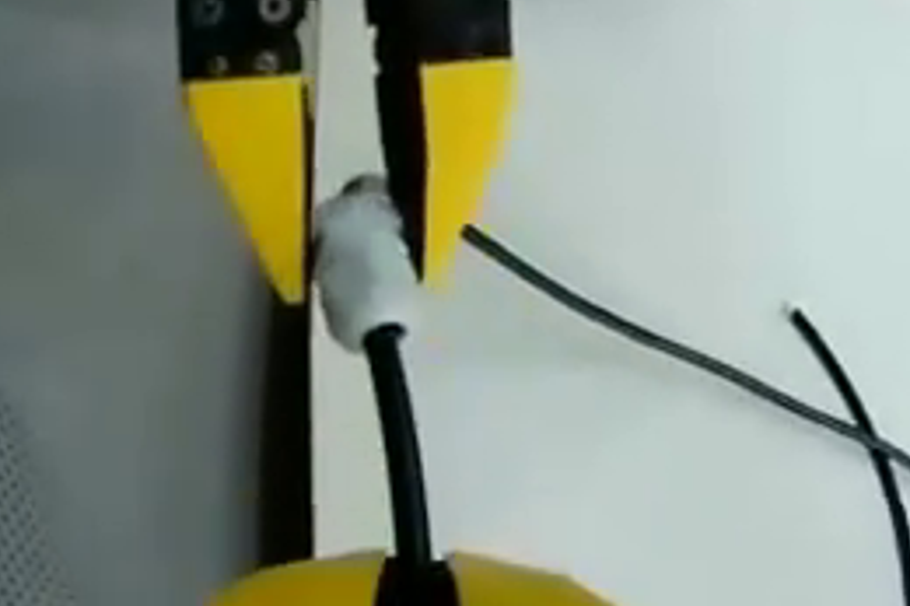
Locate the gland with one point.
x=355, y=253
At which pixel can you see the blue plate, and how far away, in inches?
Not in this picture
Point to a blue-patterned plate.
Not in the image
